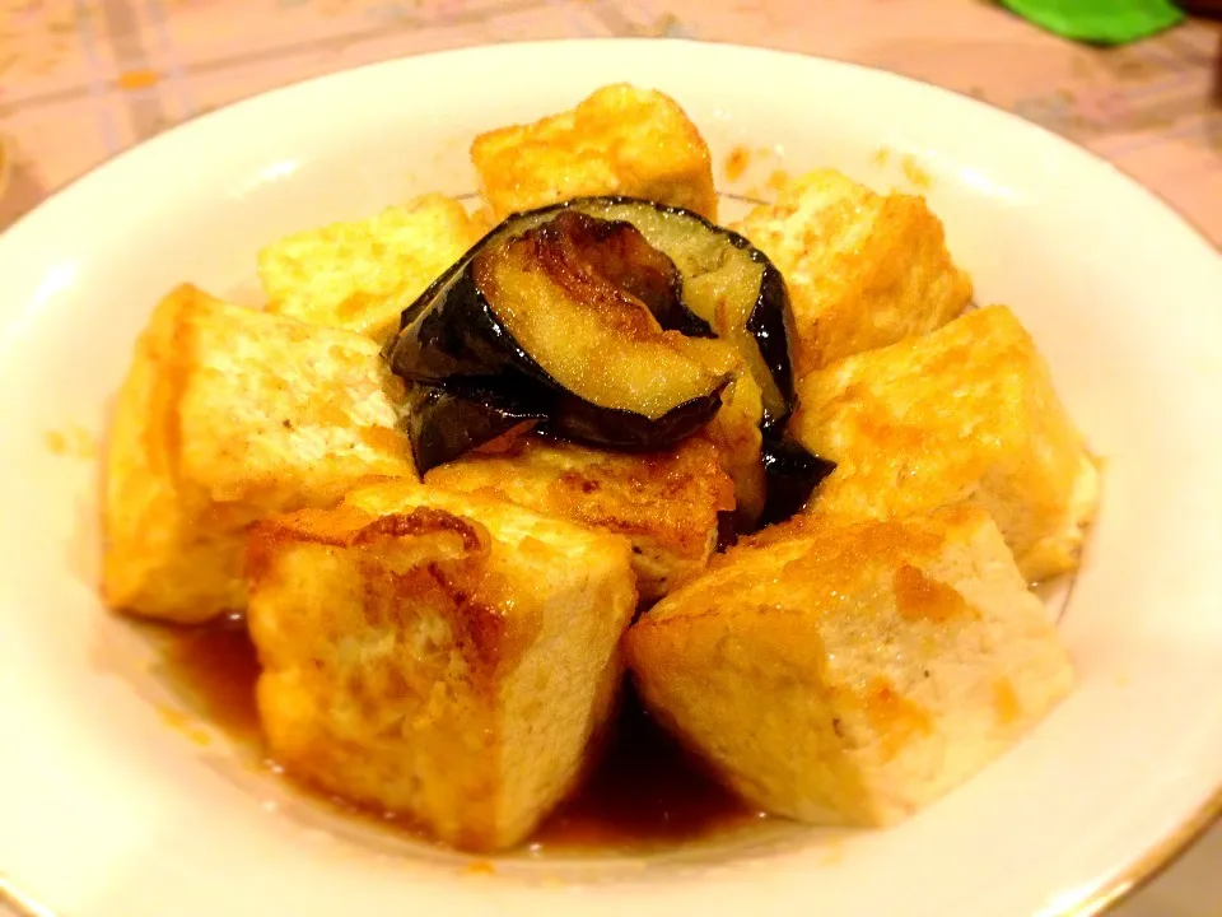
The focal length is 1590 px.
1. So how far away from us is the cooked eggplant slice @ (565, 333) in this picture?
Around 233 millimeters
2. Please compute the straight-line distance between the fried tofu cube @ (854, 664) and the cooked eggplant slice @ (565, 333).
Around 66 millimeters
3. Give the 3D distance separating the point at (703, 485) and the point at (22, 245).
Around 124 millimeters
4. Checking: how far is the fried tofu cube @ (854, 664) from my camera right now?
Around 204 millimeters
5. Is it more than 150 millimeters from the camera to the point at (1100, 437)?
Yes
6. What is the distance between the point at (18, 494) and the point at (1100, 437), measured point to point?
Around 168 millimeters
